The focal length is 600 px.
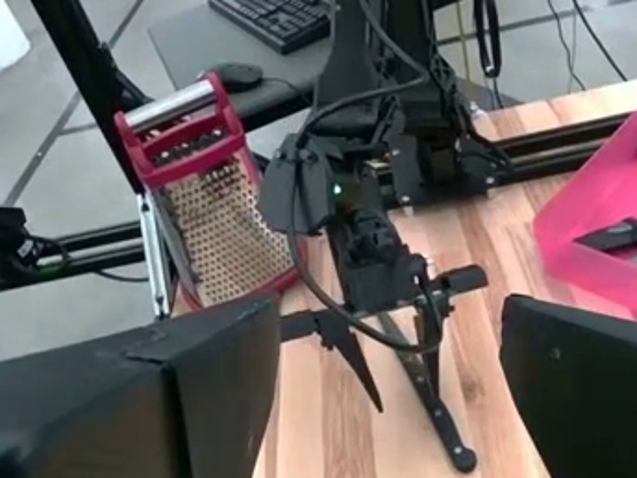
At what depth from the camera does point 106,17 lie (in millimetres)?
3918

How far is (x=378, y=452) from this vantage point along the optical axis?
1.778 ft

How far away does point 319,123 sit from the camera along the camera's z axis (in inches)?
20.16

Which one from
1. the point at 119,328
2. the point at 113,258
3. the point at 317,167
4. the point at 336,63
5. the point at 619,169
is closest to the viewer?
the point at 317,167

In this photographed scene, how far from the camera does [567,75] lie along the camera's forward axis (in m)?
2.574

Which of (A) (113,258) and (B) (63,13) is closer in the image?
(B) (63,13)

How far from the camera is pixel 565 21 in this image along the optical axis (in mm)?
3002

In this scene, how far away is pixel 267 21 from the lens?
1.185m

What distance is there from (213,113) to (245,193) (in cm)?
9.3

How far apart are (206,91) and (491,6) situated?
109.6 cm

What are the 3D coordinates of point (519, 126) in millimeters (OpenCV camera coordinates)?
(293, -164, 861)

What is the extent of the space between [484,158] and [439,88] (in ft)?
0.513

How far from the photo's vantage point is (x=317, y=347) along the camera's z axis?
0.649 m

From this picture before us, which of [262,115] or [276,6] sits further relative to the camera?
[276,6]

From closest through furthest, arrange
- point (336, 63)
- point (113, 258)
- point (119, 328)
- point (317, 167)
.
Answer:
point (317, 167) < point (336, 63) < point (113, 258) < point (119, 328)

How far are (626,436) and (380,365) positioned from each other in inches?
21.64

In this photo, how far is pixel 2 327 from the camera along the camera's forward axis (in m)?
2.206

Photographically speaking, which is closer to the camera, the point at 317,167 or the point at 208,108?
the point at 317,167

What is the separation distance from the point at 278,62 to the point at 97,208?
6.028 feet

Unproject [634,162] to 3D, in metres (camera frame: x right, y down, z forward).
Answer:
(0.395, -0.096, 0.736)

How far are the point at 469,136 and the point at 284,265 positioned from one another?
1.032ft

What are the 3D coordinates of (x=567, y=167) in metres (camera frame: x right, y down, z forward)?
(0.320, -0.092, 0.758)

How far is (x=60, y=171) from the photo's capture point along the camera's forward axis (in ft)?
10.002
